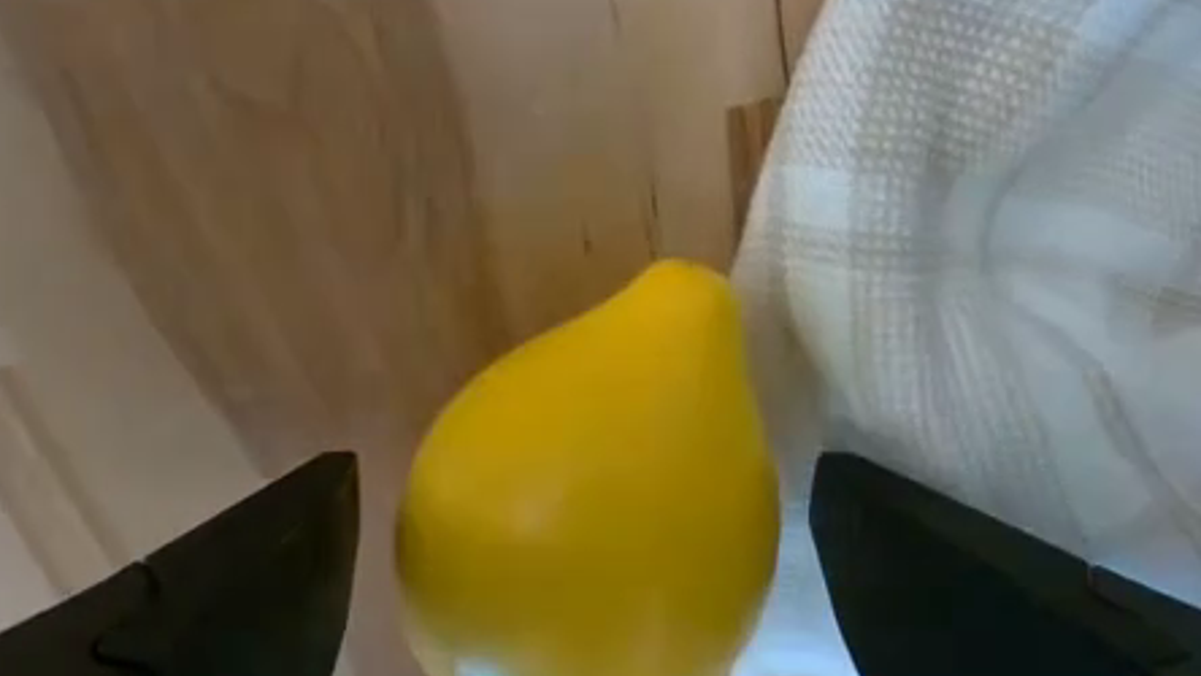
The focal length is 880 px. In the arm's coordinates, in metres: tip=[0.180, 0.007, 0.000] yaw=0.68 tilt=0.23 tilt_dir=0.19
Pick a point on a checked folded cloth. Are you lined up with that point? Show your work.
Checked folded cloth: pixel (1088, 233)
Going straight down, the gripper lands at: (606, 497)
Error right in the picture ≈ 0.062 m
Error up in the picture ≈ 0.030 m
Picture right, in the arm's axes = (cos(yaw), sin(yaw)) = (cos(0.68), sin(0.68)) = (0.778, 0.629)
Picture up, in the arm's axes = (-sin(yaw), cos(yaw)) = (-0.629, 0.778)
Move = error right × picture right + error up × picture up = 0.062 × (0.778, 0.629) + 0.030 × (-0.629, 0.778) = (0.029, 0.062) m
Target = tip + move = (0.180, 0.007) + (0.029, 0.062) = (0.209, 0.069) m
Distance to move = √(0.029² + 0.062²) = 0.068 m
Lined up (within 0.02 m)? 0.068 ≥ 0.02, so no
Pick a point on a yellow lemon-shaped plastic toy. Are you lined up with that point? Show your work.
Yellow lemon-shaped plastic toy: pixel (588, 515)
Going straight down, the gripper lands at: (606, 497)
Error right in the picture ≈ -0.007 m
Error up in the picture ≈ 0.009 m, after correcting for the viewing angle (in raw pixels, the point is below the landing spot)
Picture right, in the arm's axes = (cos(yaw), sin(yaw)) = (cos(0.68), sin(0.68)) = (0.778, 0.629)
Picture up, in the arm's axes = (-sin(yaw), cos(yaw)) = (-0.629, 0.778)
Move = error right × picture right + error up × picture up = -0.007 × (0.778, 0.629) + 0.009 × (-0.629, 0.778) = (-0.011, 0.003) m
Target = tip + move = (0.180, 0.007) + (-0.011, 0.003) = (0.169, 0.010) m
Distance to move = √((-0.011)² + 0.003²) = 0.011 m
Lined up (within 0.02 m)? 0.011 < 0.02, so yes
